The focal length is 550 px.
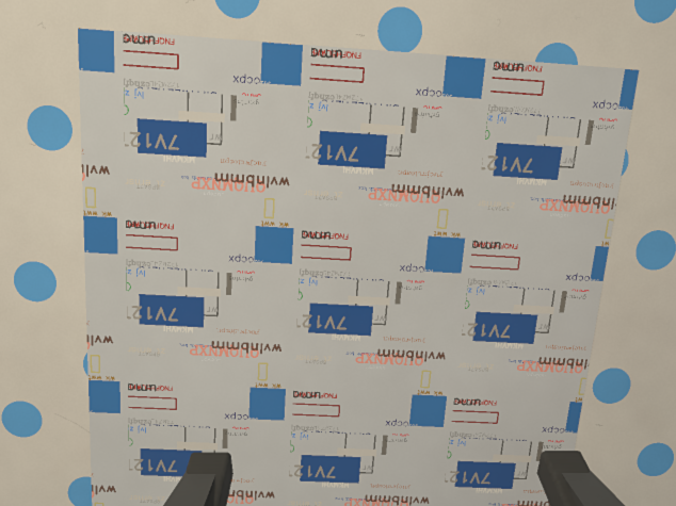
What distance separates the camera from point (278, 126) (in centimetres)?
20.8

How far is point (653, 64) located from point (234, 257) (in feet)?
0.584

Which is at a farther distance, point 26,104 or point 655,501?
point 655,501

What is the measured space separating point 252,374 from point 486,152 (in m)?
0.131

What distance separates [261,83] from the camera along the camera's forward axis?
20.5 centimetres

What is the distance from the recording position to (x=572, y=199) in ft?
0.715

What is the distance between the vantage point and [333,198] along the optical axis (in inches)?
8.45

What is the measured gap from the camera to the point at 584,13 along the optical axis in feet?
0.668

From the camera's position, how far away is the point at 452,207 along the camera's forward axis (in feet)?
0.712

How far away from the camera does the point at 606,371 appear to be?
0.234 metres

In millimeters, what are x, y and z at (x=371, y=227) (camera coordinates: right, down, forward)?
(13, -10, 218)

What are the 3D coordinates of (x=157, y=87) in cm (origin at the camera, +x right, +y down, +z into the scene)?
(-6.7, -6.2, 20.4)

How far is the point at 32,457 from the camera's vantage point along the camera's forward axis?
9.20 inches

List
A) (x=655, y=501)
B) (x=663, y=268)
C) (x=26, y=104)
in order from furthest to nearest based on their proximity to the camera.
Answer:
(x=655, y=501) → (x=663, y=268) → (x=26, y=104)

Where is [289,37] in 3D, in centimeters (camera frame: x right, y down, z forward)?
(-1.8, -8.0, 20.2)

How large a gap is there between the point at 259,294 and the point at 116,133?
0.082 m

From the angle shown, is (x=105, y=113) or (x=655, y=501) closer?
(x=105, y=113)

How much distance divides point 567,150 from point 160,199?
0.525 feet

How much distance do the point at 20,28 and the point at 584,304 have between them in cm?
24.3

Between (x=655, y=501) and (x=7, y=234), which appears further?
(x=655, y=501)

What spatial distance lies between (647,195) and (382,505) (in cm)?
17.3

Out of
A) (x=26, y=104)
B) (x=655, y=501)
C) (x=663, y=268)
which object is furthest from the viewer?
(x=655, y=501)

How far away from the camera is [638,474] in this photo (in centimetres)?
24.5
